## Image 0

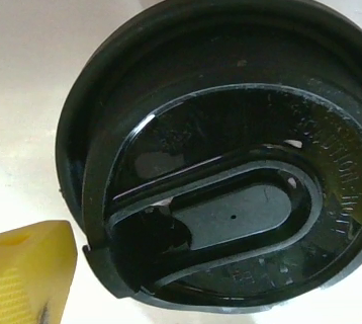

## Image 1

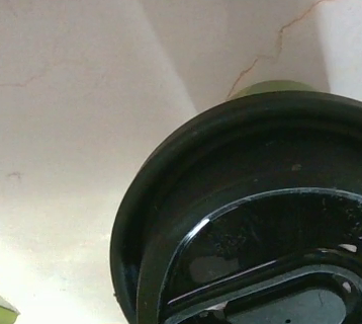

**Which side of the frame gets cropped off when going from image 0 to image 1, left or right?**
Right

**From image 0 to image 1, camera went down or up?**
Up

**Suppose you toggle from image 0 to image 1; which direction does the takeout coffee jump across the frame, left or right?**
Right

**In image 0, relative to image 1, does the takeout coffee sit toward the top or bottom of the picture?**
Top

